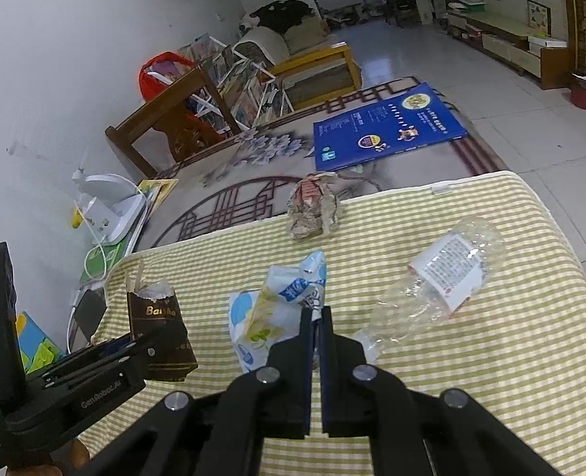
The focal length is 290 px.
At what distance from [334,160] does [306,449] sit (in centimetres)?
40.6

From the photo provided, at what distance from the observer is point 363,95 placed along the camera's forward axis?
1.987 feet

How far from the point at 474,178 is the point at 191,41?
1.772 metres

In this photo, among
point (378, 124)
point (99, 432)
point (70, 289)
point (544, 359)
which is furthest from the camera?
point (70, 289)

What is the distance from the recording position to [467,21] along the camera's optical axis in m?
2.080

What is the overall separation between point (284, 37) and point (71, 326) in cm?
321.5

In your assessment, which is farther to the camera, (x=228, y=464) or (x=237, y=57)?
(x=237, y=57)

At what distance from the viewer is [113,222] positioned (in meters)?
0.574

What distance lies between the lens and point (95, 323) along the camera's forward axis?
18.55 inches

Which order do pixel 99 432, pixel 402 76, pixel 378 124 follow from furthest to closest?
pixel 402 76
pixel 378 124
pixel 99 432

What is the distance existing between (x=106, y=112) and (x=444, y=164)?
0.987 m

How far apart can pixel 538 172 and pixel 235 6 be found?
3.205 meters

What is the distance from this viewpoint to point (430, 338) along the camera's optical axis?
23.9 cm

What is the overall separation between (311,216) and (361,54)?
3.587 m

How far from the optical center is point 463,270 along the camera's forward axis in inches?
8.51

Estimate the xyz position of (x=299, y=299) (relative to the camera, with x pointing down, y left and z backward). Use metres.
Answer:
(0.029, -0.003, -0.136)

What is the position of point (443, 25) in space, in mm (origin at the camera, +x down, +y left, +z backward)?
(-2981, -2000, -2873)

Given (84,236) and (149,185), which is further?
(149,185)

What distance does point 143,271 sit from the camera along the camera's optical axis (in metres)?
0.500

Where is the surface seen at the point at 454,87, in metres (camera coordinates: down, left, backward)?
(-1.220, -1.261, -1.866)

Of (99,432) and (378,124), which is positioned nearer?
(99,432)

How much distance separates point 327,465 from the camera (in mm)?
200

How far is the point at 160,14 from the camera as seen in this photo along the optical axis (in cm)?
111.2
